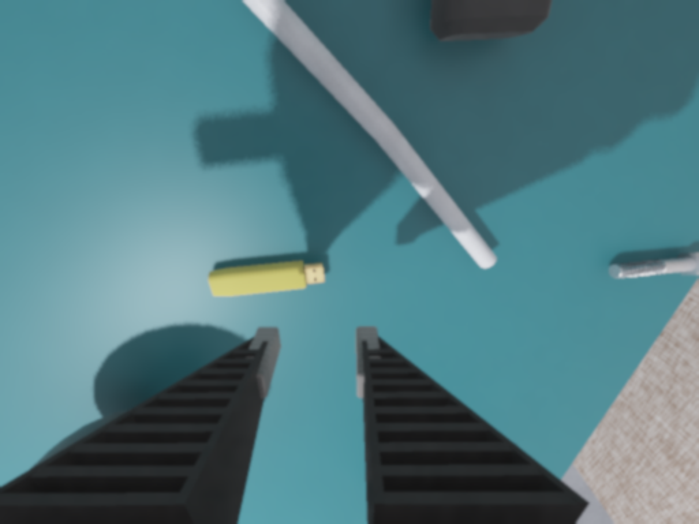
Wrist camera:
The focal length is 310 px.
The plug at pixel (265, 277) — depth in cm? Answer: It's 10.8 cm away.
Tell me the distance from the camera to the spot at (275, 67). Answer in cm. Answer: About 8.3 cm.
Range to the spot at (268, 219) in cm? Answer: Depth: 10.4 cm.
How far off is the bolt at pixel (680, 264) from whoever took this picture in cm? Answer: I'd estimate 12.8 cm.
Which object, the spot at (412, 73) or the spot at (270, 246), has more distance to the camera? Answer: The spot at (270, 246) sits farther back.
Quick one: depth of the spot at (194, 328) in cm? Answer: Its depth is about 12.2 cm.
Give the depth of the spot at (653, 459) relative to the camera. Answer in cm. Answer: Approximately 46.2 cm.
